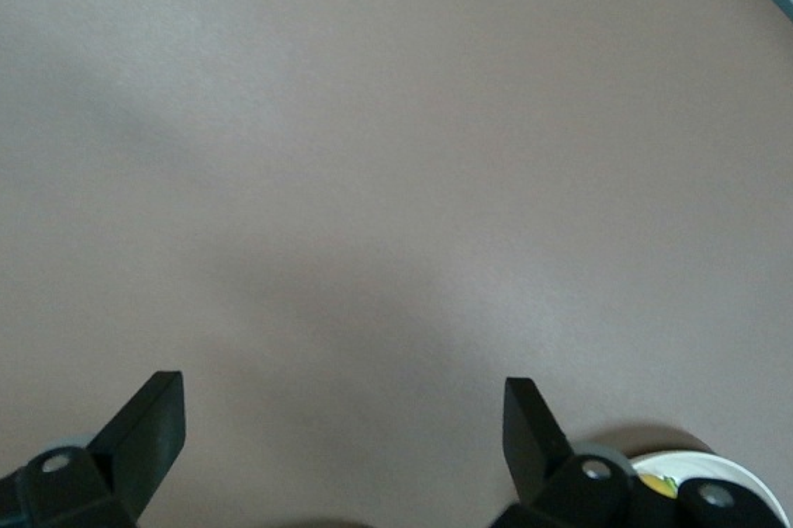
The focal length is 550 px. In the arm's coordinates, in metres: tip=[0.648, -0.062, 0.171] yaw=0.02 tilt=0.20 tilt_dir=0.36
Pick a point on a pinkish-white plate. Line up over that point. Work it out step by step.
Pinkish-white plate: at (712, 465)
Spot straight below the gripper: (310, 292)
Offset right in the image ≈ 0.271 m
Offset up in the image ≈ -0.130 m
Image right, in the arm's axes = (cos(yaw), sin(yaw)) = (cos(0.02), sin(0.02)) = (1.000, 0.020)
Image up, in the arm's axes = (-sin(yaw), cos(yaw)) = (-0.020, 1.000)
Move = offset right × image right + offset up × image up = 0.271 × (1.000, 0.020) + (-0.130) × (-0.020, 1.000) = (0.274, -0.125) m
Goal = tip + move = (0.648, -0.062) + (0.274, -0.125) = (0.922, -0.187) m
Length of the move = √(0.274² + (-0.125)²) = 0.301 m
Lined up already (within 0.02 m)? 0.301 ≥ 0.02, so no
